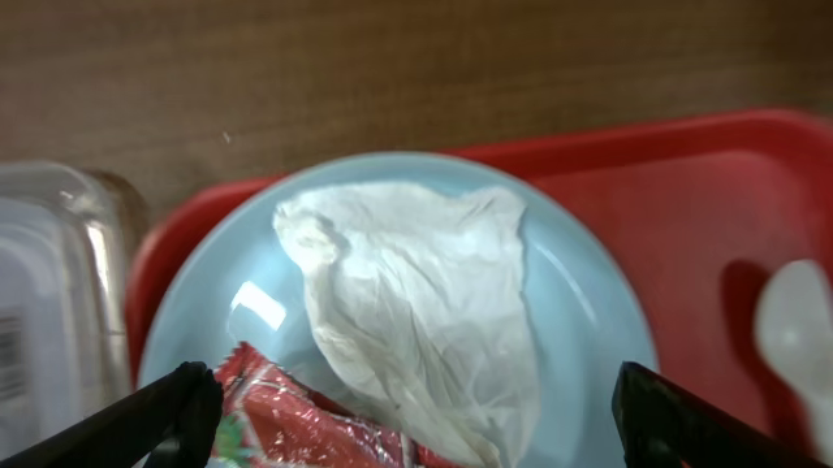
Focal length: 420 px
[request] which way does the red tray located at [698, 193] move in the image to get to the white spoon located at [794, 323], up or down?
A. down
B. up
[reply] A. down
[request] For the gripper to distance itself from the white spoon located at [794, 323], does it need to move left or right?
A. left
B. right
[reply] A. left
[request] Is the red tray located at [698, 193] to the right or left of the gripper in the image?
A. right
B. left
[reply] A. right
